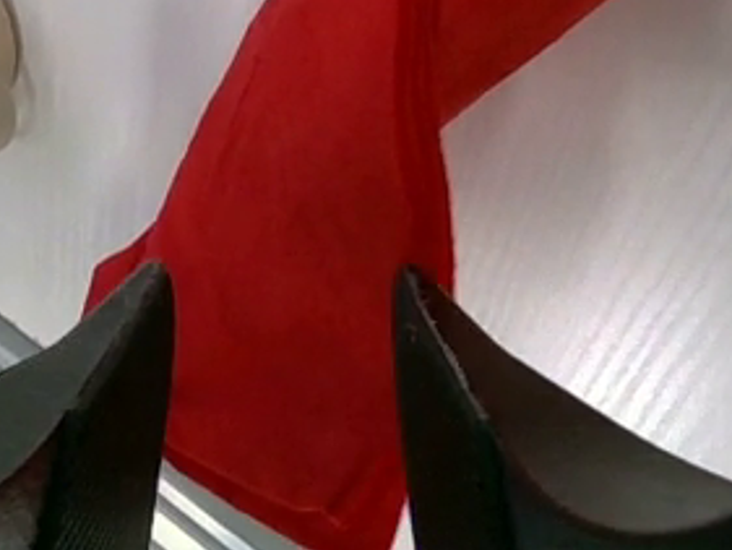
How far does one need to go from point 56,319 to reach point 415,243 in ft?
0.686

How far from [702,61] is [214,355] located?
3.59 inches

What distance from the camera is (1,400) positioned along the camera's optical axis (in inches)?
3.64

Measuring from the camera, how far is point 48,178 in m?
0.284

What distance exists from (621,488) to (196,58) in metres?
0.172

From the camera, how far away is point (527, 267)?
205 mm

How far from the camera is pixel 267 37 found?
152mm

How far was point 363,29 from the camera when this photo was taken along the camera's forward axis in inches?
5.40

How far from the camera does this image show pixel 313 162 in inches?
5.91

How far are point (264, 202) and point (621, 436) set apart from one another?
82 mm

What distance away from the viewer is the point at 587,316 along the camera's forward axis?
7.99 inches

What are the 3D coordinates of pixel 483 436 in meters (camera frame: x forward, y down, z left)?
(0.087, 0.013, -0.010)

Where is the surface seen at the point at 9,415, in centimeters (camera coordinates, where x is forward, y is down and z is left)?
(8.9, 1.2, 3.1)

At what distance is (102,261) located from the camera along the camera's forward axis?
27.8 centimetres

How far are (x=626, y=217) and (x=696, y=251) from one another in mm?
13

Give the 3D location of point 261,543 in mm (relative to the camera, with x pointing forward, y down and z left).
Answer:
(323, 82, 33)

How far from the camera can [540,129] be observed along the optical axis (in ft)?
0.604

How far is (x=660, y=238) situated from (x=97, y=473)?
121mm
